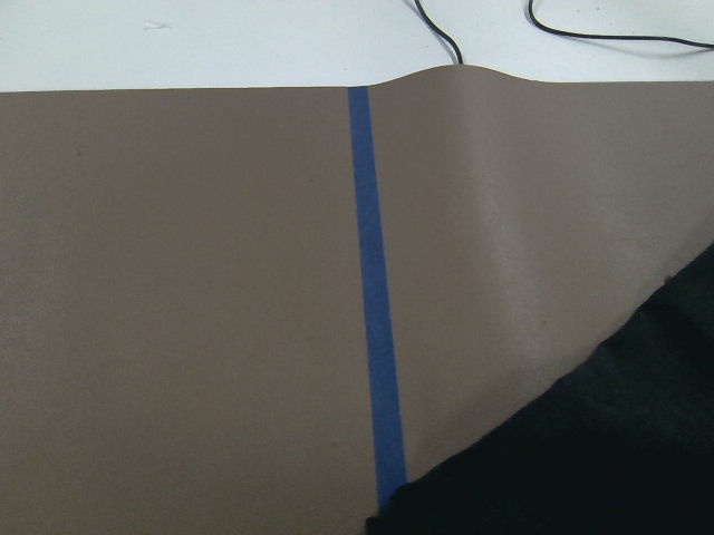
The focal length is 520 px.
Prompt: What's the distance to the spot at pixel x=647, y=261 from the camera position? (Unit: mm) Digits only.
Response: 216

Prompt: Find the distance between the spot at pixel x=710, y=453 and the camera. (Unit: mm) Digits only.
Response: 174

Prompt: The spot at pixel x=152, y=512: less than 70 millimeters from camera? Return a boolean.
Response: false

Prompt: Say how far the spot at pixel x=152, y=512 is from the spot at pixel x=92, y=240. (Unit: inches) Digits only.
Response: 4.4

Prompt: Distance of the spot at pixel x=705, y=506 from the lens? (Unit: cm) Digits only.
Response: 16.6

